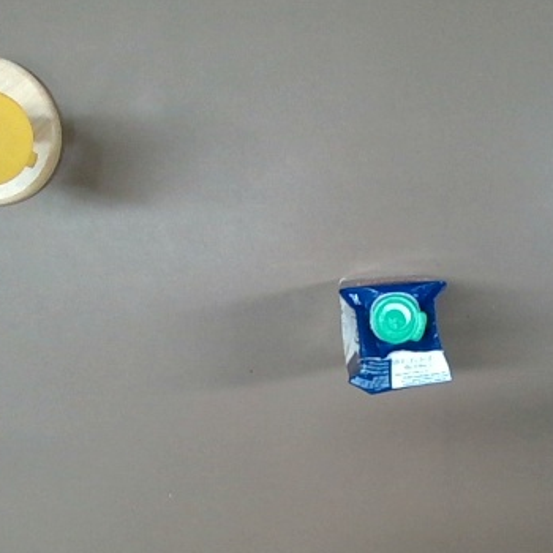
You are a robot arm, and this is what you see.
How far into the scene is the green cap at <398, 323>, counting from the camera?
about 39.4 cm

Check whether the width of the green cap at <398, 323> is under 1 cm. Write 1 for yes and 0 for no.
0

